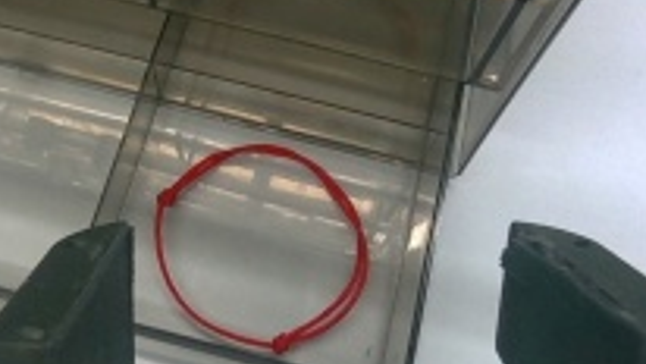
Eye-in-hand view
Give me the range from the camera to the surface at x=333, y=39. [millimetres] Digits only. 149
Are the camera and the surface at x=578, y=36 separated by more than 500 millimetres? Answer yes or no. no
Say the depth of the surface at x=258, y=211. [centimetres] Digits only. 17.5
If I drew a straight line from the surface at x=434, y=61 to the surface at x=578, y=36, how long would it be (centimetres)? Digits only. 8.5
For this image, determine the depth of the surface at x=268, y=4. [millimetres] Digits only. 144
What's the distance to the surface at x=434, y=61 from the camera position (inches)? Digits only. 5.9
